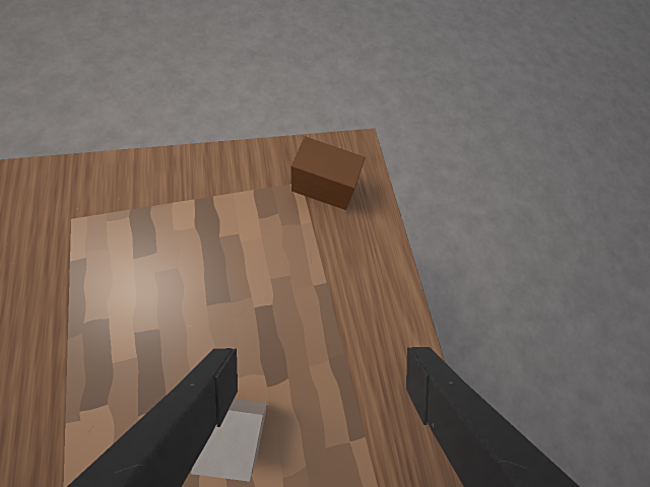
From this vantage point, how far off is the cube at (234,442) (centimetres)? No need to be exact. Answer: 23
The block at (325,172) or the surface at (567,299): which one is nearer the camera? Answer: block at (325,172)
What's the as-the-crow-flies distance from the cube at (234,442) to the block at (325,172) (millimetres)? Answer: 266
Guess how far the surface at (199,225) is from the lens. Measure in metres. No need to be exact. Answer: 0.33
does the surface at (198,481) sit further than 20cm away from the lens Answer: yep
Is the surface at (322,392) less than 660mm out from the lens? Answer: yep
